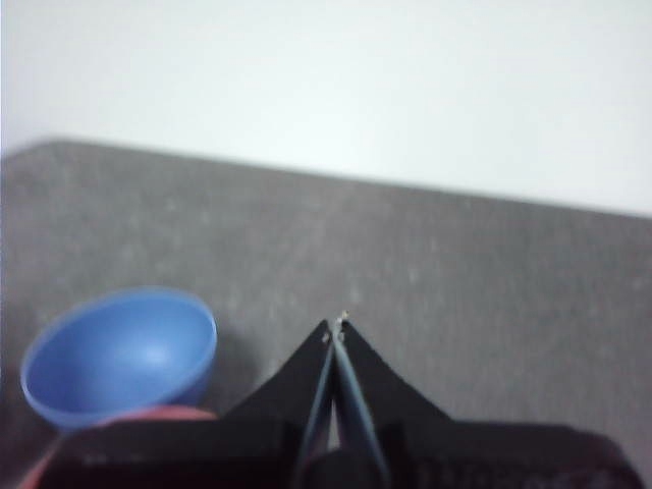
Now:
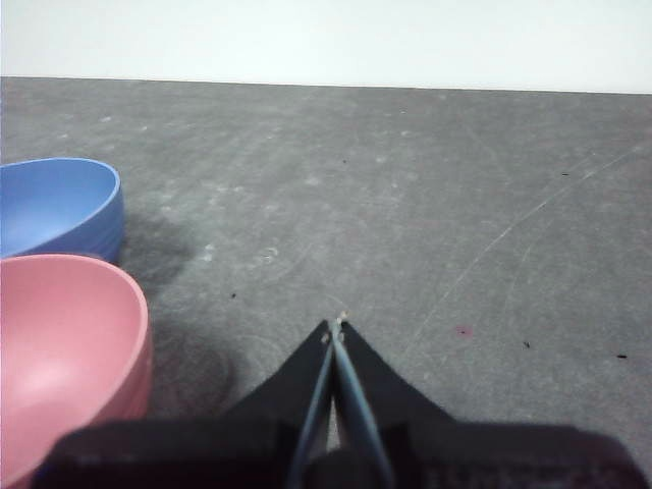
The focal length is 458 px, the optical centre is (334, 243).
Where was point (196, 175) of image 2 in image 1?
[255, 281]
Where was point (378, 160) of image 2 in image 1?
[411, 277]
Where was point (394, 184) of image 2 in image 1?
[425, 307]
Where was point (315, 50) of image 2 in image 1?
[355, 150]
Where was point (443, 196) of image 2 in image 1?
[467, 324]
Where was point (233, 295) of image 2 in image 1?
hidden
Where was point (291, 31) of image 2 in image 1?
[336, 132]
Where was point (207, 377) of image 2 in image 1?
out of view
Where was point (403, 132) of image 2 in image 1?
[433, 245]
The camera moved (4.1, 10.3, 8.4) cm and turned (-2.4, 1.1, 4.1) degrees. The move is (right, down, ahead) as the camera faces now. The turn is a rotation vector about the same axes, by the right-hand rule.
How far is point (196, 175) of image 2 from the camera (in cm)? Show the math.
Same point in image 1: (255, 281)
Lens distortion: small
With the camera's turn undone = (255, 281) rotated by (2.4, -1.1, -4.1) degrees = (248, 268)
Disparity in y = 268 - 175 = 93 px
Pixels from centre = 268 - 243 = 25 px
Depth = (focal length * move down - pixels from centre * move ahead) / disparity = (458 * 10.3 - 25 * 8.4) / 93 = (4717.4 - 210) / 93 = 4507.4 / 93 = 48.5 cm
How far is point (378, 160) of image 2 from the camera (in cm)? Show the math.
Same point in image 1: (411, 277)
Lens distortion: small
With the camera's turn undone = (411, 277) rotated by (2.4, -1.1, -4.1) degrees = (403, 252)
Disparity in y = 252 - 160 = 92 px
Pixels from centre = 252 - 243 = 9 px
Depth = (focal length * move down - pixels from centre * move ahead) / disparity = (458 * 10.3 - 9 * 8.4) / 92 = (4717.4 - 75.6) / 92 = 4641.8 / 92 = 50.5 cm
